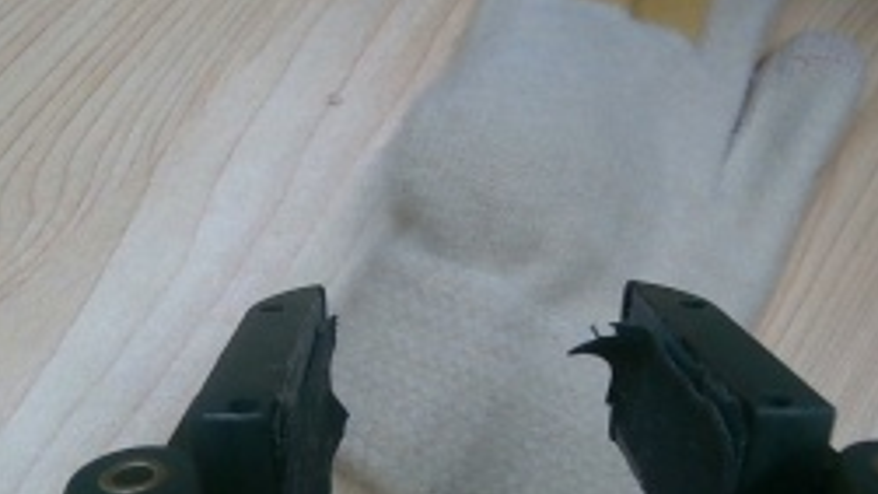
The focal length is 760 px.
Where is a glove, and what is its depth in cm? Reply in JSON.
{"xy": [606, 155], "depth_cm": 18.2}
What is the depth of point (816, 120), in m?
0.195
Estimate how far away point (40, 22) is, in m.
0.201
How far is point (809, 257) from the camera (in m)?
0.185
